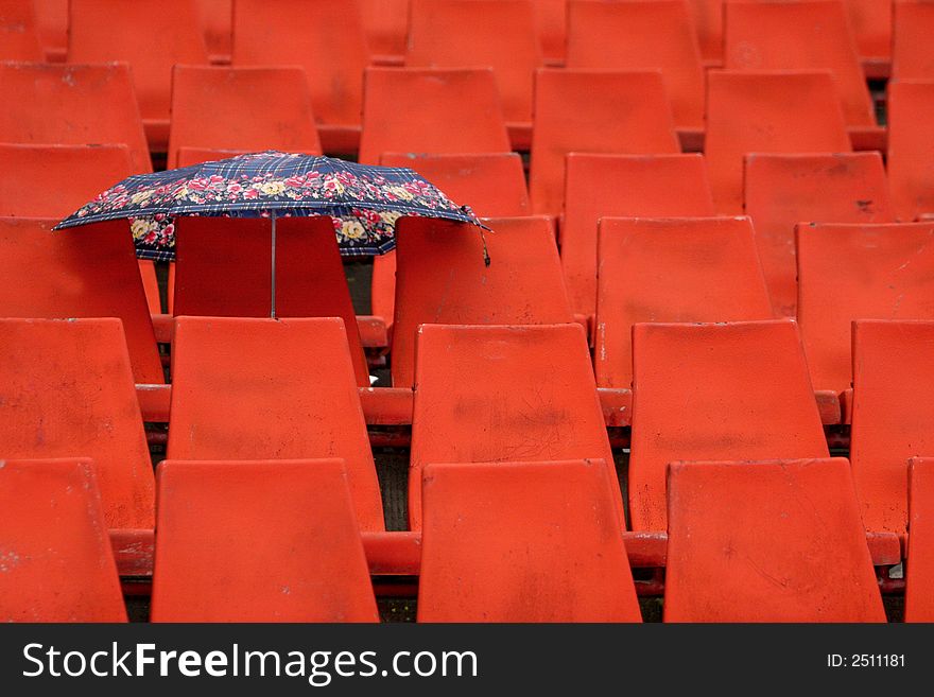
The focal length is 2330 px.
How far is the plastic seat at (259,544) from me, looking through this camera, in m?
4.386

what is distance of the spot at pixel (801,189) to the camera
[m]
6.296

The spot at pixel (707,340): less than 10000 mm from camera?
Yes

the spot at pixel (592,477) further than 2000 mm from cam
Yes

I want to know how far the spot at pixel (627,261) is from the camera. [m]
5.698

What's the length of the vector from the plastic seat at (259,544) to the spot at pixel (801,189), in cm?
244.2

